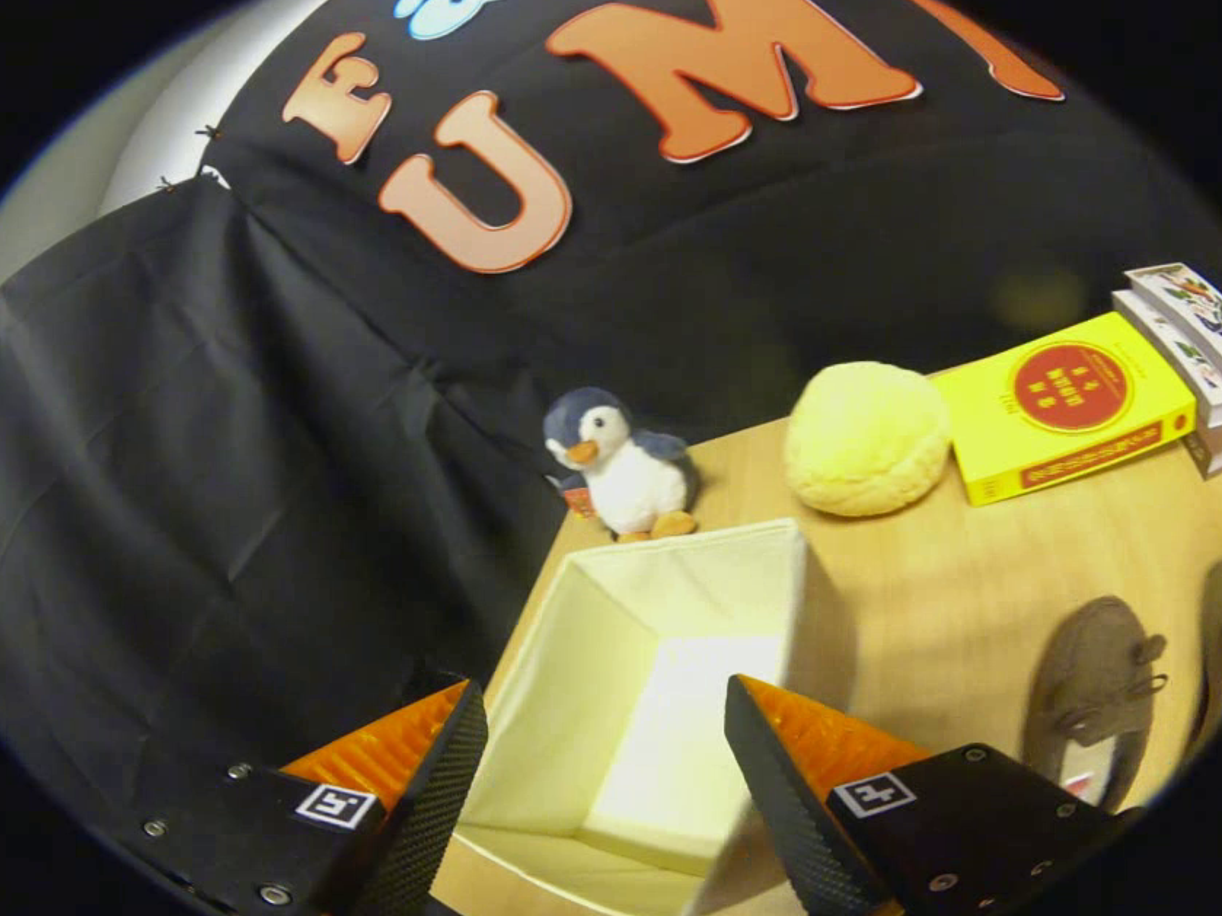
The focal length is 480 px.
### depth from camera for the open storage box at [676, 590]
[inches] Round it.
About 14 in.

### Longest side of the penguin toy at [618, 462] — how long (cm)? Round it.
About 21 cm.

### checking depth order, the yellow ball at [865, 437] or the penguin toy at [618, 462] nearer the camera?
The yellow ball.

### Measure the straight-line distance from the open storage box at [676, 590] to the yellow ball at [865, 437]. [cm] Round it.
About 20 cm.

